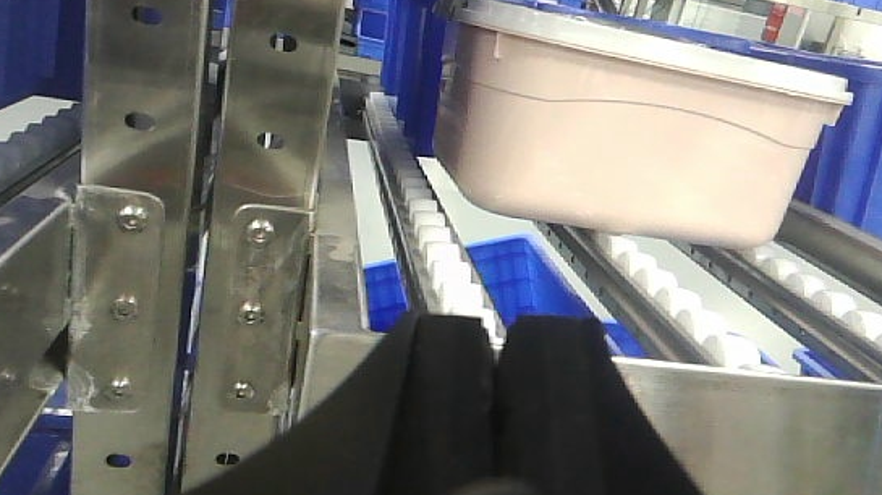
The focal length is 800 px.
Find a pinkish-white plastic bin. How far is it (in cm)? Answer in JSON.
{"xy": [628, 128], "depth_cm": 58.7}
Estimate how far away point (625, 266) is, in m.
0.553
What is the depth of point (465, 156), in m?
0.603
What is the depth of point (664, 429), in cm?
35.4
